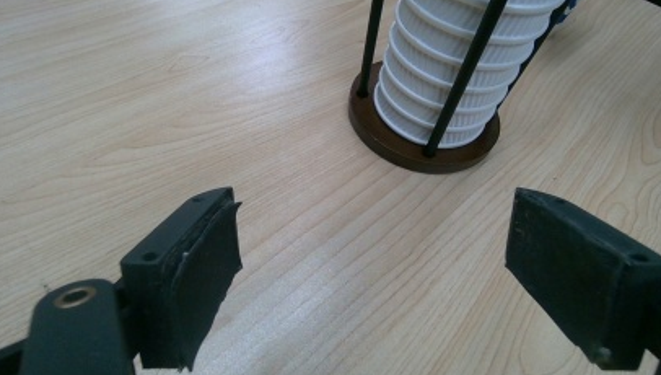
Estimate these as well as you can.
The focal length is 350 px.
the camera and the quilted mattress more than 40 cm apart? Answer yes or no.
I can't find the quilted mattress in this picture.
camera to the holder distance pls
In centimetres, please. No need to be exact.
approx. 22 cm
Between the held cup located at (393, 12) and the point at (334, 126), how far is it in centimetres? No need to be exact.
I'd need a view that shows the held cup, and this one doesn't.
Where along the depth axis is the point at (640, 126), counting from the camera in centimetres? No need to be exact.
approx. 28 cm
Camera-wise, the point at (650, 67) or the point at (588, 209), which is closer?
the point at (588, 209)
